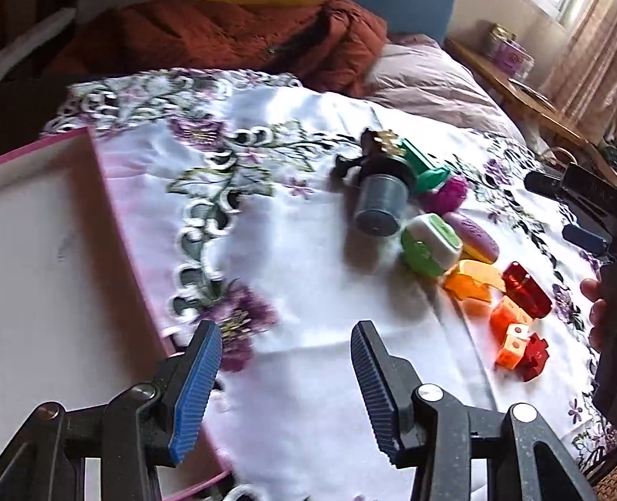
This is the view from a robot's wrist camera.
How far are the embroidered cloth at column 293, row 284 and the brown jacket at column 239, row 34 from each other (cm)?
The vector from the embroidered cloth at column 293, row 284 to the brown jacket at column 239, row 34 has a length of 60.2 cm.

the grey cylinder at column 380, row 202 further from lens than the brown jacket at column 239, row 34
no

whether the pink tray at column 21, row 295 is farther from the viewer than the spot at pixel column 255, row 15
no

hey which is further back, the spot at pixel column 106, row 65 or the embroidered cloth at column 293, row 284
Of the two, the spot at pixel column 106, row 65 and the embroidered cloth at column 293, row 284, the farther is the spot at pixel column 106, row 65.

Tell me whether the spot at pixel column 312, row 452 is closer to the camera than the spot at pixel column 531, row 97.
yes

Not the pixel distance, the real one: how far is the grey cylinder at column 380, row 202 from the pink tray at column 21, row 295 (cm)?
A straight line from the grey cylinder at column 380, row 202 to the pink tray at column 21, row 295 would be 28.6 cm long.

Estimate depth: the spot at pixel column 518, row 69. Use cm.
The z-distance from the camera to the spot at pixel column 518, row 69 is 107.0 cm.

